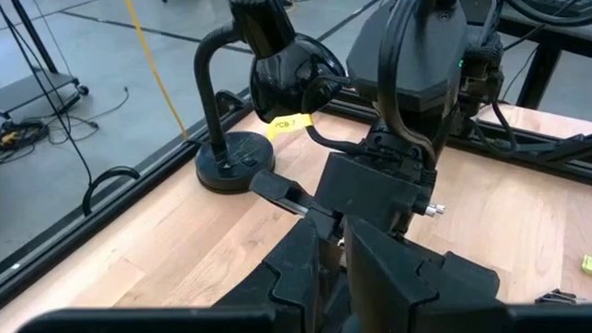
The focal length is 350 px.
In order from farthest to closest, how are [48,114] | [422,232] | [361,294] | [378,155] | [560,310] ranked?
1. [48,114]
2. [422,232]
3. [378,155]
4. [361,294]
5. [560,310]

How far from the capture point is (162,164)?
0.567 m

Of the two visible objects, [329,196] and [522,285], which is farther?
[522,285]

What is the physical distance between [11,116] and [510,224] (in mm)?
2948

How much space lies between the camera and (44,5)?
14.311ft

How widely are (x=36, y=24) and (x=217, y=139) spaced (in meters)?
4.536

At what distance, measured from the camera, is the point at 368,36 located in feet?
0.654

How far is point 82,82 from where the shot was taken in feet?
9.409

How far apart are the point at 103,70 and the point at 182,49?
69.8cm

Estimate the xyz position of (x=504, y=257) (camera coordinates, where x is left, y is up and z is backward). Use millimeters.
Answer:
(-248, -108, -417)

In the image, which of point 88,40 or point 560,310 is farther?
point 88,40

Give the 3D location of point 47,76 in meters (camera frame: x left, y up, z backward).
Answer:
(1.743, 0.629, -2.438)

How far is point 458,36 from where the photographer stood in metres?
0.186

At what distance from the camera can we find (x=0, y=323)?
39.1 centimetres

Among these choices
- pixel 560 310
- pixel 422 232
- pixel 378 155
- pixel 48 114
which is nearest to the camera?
pixel 560 310

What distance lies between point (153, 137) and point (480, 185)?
2060 mm

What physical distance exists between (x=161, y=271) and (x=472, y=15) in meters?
0.420

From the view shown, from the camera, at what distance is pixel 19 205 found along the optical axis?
5.930ft

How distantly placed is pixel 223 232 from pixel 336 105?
339 millimetres

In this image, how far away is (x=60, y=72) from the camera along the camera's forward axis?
2839 millimetres

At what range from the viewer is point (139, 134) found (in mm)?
2233

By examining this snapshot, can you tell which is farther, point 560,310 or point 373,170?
point 373,170

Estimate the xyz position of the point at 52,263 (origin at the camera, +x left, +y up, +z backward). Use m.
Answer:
(0.310, -0.124, -0.443)
